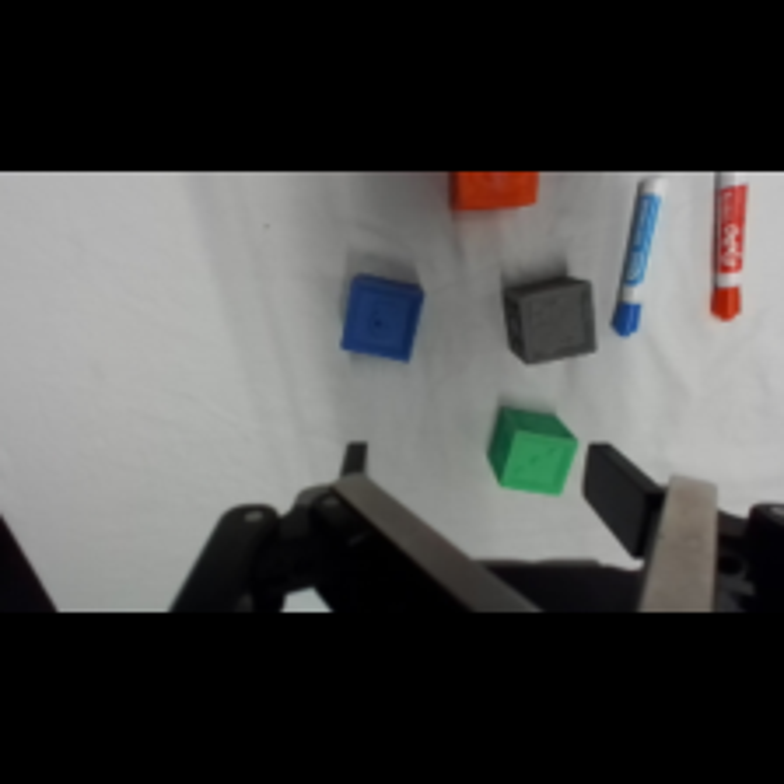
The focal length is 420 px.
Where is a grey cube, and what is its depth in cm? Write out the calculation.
Pixel: (554, 320)
Edges: (544, 285), (558, 357)
Apparent span = sqrt((558 - 544)^2 + (357 - 285)^2) = 73 px
True span: about 5.7 cm
Depth = focal length * true span / apparent span = 420 * 5.7 / 73 = 32.8 cm
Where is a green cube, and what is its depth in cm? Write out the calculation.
Pixel: (533, 453)
Edges: (491, 445), (571, 458)
Apparent span = sqrt((571 - 491)^2 + (458 - 445)^2) = 81 px
True span: about 6.7 cm
Depth = focal length * true span / apparent span = 420 * 6.7 / 81 = 34.7 cm
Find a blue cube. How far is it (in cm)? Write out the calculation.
Pixel: (383, 320)
Edges: (374, 356), (389, 280)
Apparent span = sqrt((389 - 374)^2 + (356 - 280)^2) = 77 px
True span: about 5.8 cm
Depth = focal length * true span / apparent span = 420 * 5.8 / 77 = 31.6 cm
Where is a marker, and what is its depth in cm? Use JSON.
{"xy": [652, 190], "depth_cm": 32.9}
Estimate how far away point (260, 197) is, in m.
0.34
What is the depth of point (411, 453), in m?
0.41
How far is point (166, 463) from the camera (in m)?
0.42
